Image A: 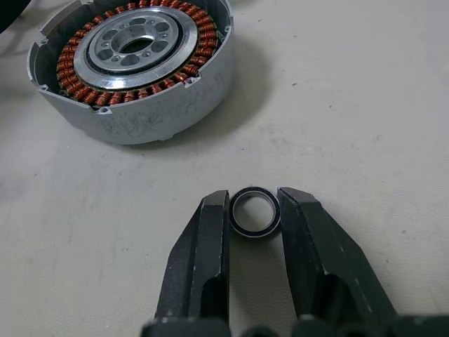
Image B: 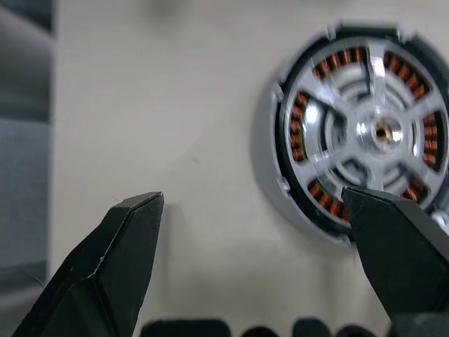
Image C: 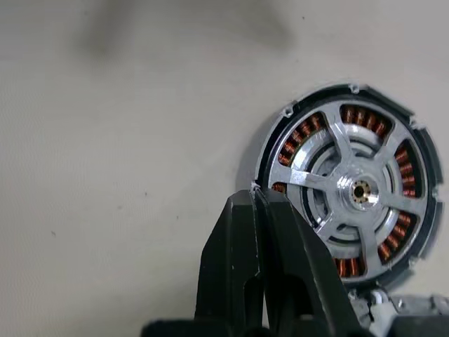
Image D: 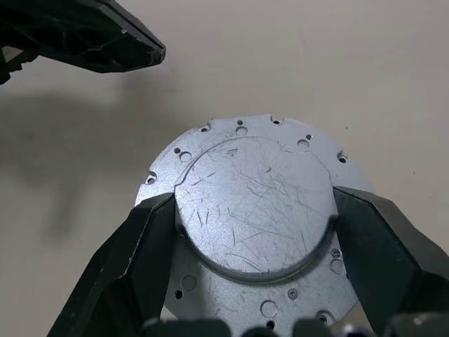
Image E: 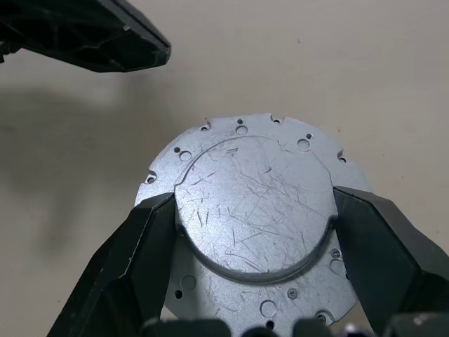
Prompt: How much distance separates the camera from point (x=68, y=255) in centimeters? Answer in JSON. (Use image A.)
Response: {"estimate_cm": 10.9}

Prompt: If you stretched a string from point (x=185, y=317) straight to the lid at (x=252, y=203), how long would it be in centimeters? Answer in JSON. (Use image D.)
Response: {"estimate_cm": 4.1}

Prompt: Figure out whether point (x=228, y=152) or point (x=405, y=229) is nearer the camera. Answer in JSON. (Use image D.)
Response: {"estimate": "point (x=405, y=229)"}

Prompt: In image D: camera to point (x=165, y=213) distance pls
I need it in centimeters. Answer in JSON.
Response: {"estimate_cm": 8.6}

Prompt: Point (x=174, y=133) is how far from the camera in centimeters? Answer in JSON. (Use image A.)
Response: {"estimate_cm": 12.4}

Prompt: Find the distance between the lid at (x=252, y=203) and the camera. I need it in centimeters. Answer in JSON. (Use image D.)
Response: {"estimate_cm": 9.4}

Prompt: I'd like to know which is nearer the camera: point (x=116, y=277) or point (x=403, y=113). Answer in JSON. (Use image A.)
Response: {"estimate": "point (x=116, y=277)"}

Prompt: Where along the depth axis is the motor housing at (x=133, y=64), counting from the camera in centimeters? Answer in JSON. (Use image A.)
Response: {"estimate_cm": 12.6}

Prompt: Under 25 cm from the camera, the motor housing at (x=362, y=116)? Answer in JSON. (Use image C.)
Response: {"estimate": true}

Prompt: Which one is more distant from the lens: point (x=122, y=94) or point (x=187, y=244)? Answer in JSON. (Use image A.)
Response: {"estimate": "point (x=122, y=94)"}

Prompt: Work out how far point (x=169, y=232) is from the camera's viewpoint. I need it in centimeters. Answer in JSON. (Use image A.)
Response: {"estimate_cm": 10.8}

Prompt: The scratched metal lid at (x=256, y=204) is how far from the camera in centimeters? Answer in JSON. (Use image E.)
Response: {"estimate_cm": 9.4}

